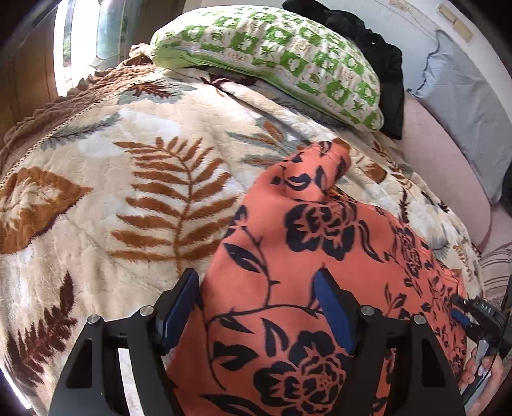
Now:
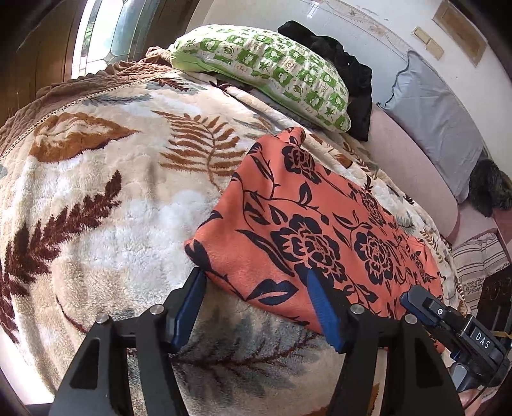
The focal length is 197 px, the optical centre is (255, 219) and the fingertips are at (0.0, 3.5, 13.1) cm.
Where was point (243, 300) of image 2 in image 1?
out of view
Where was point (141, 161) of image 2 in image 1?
[88, 258]
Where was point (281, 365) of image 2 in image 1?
out of view
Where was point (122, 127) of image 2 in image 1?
[73, 184]
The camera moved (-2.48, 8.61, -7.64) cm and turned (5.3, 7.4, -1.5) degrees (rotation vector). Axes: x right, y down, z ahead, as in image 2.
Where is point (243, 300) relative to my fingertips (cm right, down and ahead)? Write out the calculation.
Match in image 1: out of view, so can't triangulate
Depth by eye ≈ 12.2 cm
Right of the camera ≈ -0.8 cm
Down from the camera ≈ 5.3 cm
From the fingertips = (right, down, depth) - fingertips = (-0.8, 5.3, 12.2) - (0.0, 3.5, 13.1) = (-0.8, 1.8, -0.9) cm
Between the fingers? maybe
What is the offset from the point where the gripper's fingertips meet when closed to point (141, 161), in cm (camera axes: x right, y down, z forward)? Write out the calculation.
Match in image 1: (88, 258)
Lens distortion: too large to triangulate
Depth by eye ≈ 16.2 cm
Right of the camera ≈ -11.1 cm
Down from the camera ≈ -5.7 cm
From the fingertips = (right, down, depth) - fingertips = (-11.1, -5.7, 16.2) - (0.0, 3.5, 13.1) = (-11.1, -9.2, 3.1) cm
Between the fingers? no
